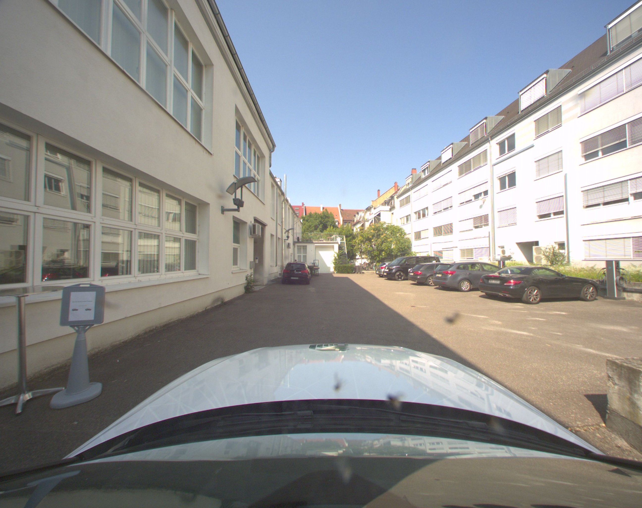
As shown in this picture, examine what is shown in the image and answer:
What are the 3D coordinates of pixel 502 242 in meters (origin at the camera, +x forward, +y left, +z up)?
(20.95, -15.43, 0.86)

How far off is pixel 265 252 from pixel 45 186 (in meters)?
10.8

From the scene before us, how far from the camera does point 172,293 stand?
546 cm

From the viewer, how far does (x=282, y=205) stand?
73.7 feet

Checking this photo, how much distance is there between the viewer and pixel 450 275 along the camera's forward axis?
11.5 metres

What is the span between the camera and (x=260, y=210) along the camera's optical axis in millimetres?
12957

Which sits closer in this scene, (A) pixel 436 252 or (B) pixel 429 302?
(B) pixel 429 302

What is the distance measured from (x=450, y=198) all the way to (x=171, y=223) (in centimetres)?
2938

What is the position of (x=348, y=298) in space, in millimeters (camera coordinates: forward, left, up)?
(9416, -909, -1780)

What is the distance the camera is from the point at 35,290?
123 inches

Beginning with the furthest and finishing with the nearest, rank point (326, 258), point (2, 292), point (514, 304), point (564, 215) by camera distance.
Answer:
point (326, 258)
point (564, 215)
point (514, 304)
point (2, 292)

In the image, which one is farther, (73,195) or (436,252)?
(436,252)

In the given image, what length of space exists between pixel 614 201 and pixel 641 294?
12.6 m

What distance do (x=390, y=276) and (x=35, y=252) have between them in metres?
18.1

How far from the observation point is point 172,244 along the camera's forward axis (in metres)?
6.48

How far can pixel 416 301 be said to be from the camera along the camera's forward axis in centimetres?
905

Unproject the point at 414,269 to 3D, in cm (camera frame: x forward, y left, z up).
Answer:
(1500, -559, -102)

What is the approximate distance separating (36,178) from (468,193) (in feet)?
96.5

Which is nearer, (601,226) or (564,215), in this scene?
(601,226)

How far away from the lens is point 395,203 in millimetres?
43071

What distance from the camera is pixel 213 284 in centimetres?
751

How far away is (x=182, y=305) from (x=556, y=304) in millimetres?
11363

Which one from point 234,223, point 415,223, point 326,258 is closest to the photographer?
point 234,223
